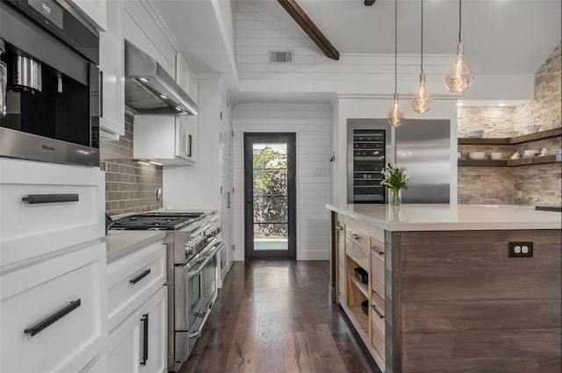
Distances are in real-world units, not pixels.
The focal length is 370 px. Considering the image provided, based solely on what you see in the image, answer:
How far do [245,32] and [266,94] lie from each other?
846mm

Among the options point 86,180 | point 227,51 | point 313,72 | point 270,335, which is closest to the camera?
point 86,180

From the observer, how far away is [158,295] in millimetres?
1927

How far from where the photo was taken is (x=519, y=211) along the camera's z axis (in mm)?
2385

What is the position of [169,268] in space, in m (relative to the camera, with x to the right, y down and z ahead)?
(-0.64, 0.47, 2.09)

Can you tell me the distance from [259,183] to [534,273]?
4227 mm

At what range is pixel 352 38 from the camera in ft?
15.7

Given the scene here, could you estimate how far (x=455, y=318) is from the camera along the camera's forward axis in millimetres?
1794

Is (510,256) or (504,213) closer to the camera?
(510,256)

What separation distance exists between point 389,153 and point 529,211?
2.68 metres

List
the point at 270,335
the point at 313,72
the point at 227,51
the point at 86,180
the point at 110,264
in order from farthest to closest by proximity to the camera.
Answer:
the point at 313,72 → the point at 227,51 → the point at 270,335 → the point at 110,264 → the point at 86,180

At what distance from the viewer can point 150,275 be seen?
182 cm

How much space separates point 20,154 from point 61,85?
14.5 inches

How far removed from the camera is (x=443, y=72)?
16.5 ft

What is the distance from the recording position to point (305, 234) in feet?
18.6

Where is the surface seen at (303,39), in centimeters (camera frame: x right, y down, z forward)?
(30, -198, 493)

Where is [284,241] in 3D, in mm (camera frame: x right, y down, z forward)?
(48, 865, 5734)

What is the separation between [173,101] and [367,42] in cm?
323

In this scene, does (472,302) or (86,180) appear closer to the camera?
(86,180)

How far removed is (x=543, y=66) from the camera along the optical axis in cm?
500

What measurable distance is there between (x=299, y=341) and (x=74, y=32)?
2.31m

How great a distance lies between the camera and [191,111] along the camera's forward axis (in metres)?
2.87

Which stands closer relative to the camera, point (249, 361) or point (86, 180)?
point (86, 180)
